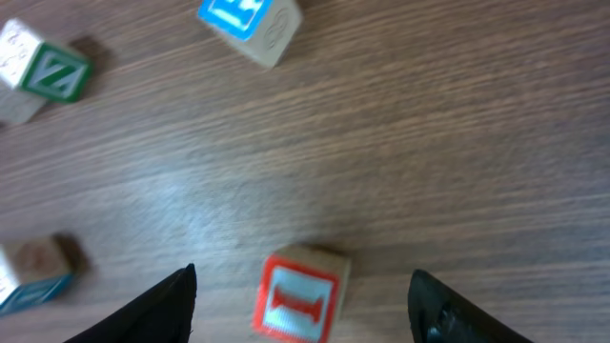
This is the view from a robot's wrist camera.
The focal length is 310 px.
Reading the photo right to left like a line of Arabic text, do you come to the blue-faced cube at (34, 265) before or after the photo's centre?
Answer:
After
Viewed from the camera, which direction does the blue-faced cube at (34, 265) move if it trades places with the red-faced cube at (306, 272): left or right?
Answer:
Right
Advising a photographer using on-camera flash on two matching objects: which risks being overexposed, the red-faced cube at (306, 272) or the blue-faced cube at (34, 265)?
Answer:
The red-faced cube
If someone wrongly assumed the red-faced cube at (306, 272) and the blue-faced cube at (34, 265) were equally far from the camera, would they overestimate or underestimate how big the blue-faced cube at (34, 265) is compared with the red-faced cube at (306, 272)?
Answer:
Underestimate
